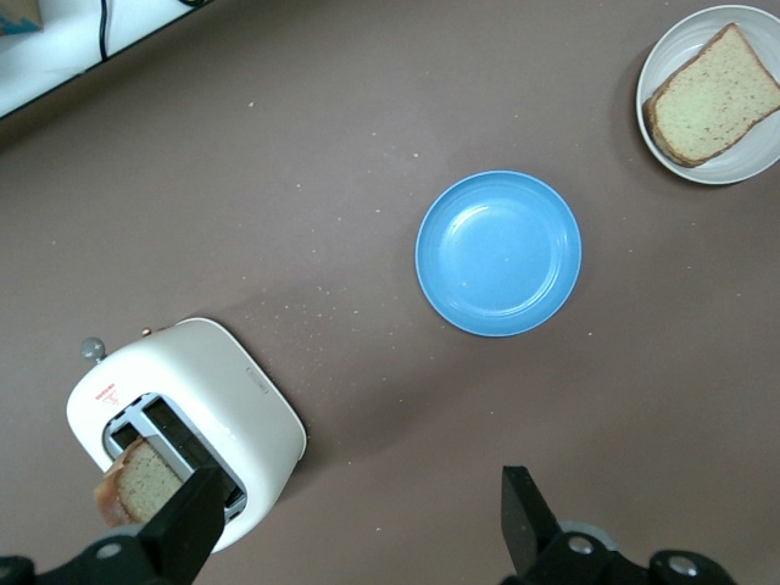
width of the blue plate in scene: 196 millimeters
